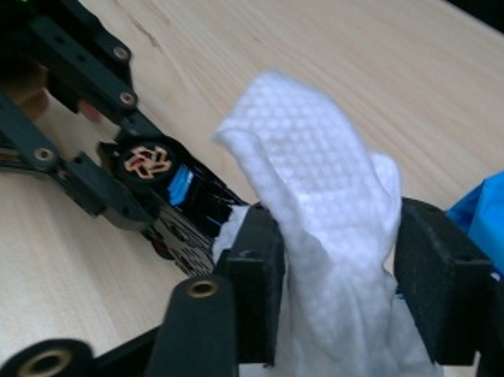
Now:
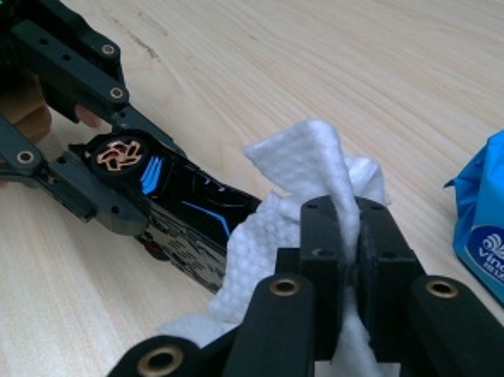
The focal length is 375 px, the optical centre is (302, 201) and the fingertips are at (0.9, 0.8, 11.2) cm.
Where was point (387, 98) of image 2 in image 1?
[384, 119]
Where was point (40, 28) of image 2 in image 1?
[57, 25]
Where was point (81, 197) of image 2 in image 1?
[94, 195]
